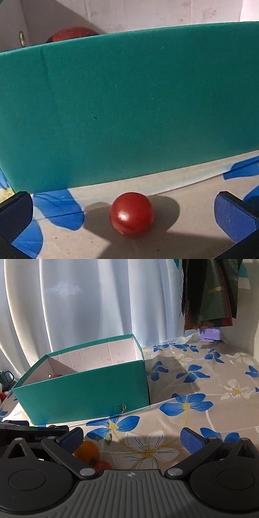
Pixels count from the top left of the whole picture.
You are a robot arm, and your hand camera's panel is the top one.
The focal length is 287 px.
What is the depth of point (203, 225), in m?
0.167
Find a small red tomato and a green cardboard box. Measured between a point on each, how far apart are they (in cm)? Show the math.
Small red tomato: at (131, 213), depth ≈ 15.7 cm
Green cardboard box: at (160, 87), depth ≈ 14.5 cm
Gap across the image ≈ 7.1 cm
Depth gap = 15.7 − 14.5 = 1.2 cm
Total distance = √(gap across the image² + depth gap²) = √(7.1² + 1.2²) = 7.2 cm
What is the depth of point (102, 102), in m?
0.146
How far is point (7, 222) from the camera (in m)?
0.108
